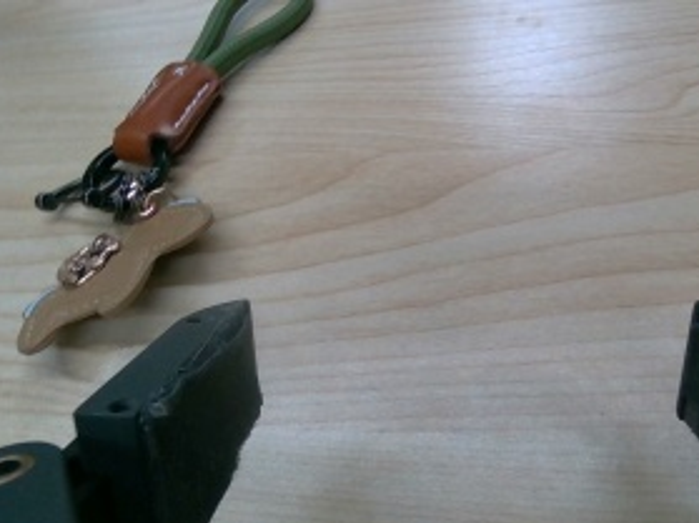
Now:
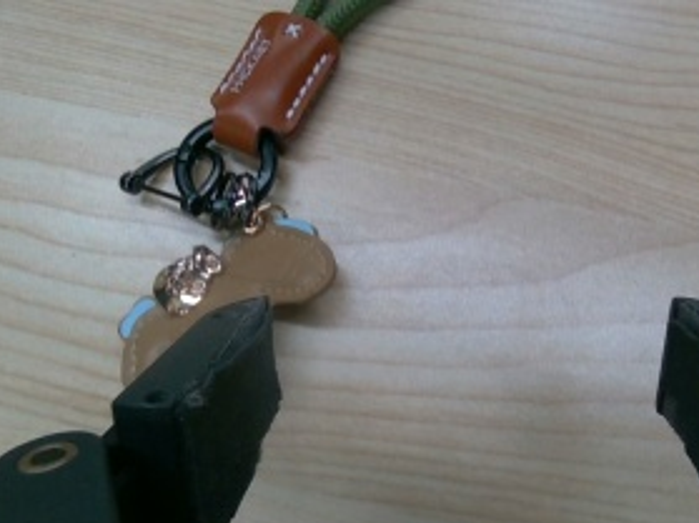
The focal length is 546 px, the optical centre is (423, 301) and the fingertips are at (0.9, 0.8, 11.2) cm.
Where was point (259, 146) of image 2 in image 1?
[152, 153]
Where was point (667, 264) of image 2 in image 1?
[522, 176]
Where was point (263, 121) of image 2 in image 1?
[152, 131]
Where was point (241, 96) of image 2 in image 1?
[137, 121]
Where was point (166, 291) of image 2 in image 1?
[66, 272]
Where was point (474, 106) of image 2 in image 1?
[338, 102]
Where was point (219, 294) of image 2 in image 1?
[114, 266]
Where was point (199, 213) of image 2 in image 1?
[103, 214]
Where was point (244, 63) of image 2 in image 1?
[141, 101]
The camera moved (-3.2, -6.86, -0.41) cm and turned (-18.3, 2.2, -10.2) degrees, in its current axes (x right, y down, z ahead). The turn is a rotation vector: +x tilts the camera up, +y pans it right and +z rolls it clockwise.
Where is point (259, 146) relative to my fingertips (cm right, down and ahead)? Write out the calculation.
Same point in image 1: (152, 153)
Lens distortion: small
Without the rotation = (152, 153) rotated by (18.3, -2.2, 10.2) degrees = (129, -127)
Parallax in y = -127 - 146 = -273 px
Pixels from centre = -127 - 301 = -428 px
Depth = (focal length · move down - pixels from centre · move ahead) / parallax = (546 · (-6.86) - (-428) · (-0.41)) / (-273) = (-3745.56 - 175.48) / (-273) = -3921.04 / (-273) = 14.4 cm
Right of the camera = (x - centre x) · depth / focal length = (259 - 423) · 14.4 / 546 = -4.3 cm
Down from the camera = (y - centre y) · depth / focal length = (146 - 301) · 14.4 / 546 = -4.1 cm
Offset = (right, down, depth) - fingertips = (-4.3, -4.1, 14.4) - (0.9, 0.8, 11.2) = (-5.2, -4.9, 3.2) cm
Between the fingers? no
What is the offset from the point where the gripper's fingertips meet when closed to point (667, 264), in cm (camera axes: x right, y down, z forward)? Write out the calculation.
Same point in image 1: (522, 176)
Lens distortion: small
Without the rotation = (522, 176) rotated by (18.3, -2.2, 10.2) degrees = (552, -5)
Parallax in y = -5 - 264 = -269 px
Pixels from centre = -5 - 301 = -306 px
Depth = (focal length · move down - pixels from centre · move ahead) / parallax = (546 · (-6.86) - (-306) · (-0.41)) / (-269) = (-3745.56 - 125.46) / (-269) = -3871.02 / (-269) = 14.4 cm
Right of the camera = (x - centre x) · depth / focal length = (667 - 423) · 14.4 / 546 = 6.4 cm
Down from the camera = (y - centre y) · depth / focal length = (264 - 301) · 14.4 / 546 = -1.0 cm
Offset = (right, down, depth) - fingertips = (6.4, -1.0, 14.4) - (0.9, 0.8, 11.2) = (5.5, -1.8, 3.2) cm
Between the fingers? no
